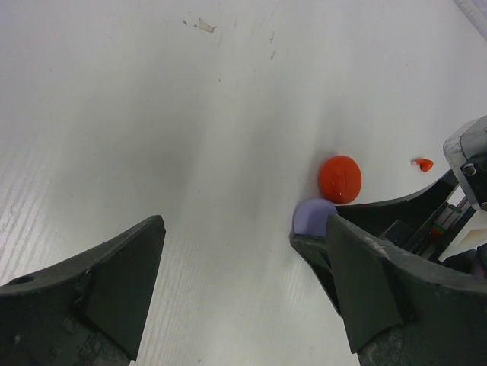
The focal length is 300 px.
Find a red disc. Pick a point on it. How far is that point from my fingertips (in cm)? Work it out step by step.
Where the fingertips would meet: at (243, 220), depth ~ 14.9 cm
Red disc: at (338, 175), depth ~ 28.5 cm
Forward = object depth - fingertip depth = 28.5 - 14.9 = 13.6 cm
Right of the fingertips ~ 9.0 cm
Down from the fingertips ~ -2.5 cm
Straight-line distance = sqrt(forward**2 + right**2 + down**2) = sqrt(13.6**2 + 9.0**2 + (-2.5)**2) = 16.5 cm
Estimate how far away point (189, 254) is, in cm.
22.9
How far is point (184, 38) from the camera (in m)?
0.232
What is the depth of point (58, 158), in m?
0.187
